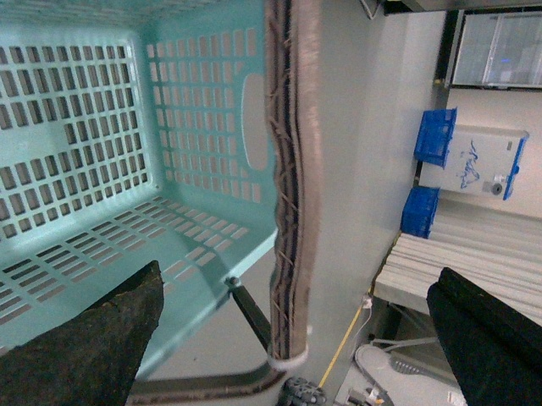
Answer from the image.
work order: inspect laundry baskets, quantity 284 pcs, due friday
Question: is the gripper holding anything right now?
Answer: it's not clear from this view, though there's nothing plainly gripped between the two dark shapes at the bottom corners.

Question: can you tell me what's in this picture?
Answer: a close-up of a pale teal plastic basket with slotted walls and a brown-grey ribbed strip along its edge, with a light grey surface and some blue and white items off to the right.

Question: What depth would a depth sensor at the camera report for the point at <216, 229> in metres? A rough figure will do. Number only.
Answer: 0.37

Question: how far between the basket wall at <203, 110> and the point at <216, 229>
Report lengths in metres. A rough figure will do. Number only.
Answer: 0.13

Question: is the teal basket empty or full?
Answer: the part of it that's in view looks empty.

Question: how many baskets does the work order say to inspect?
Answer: it says to inspect 284 pcs.

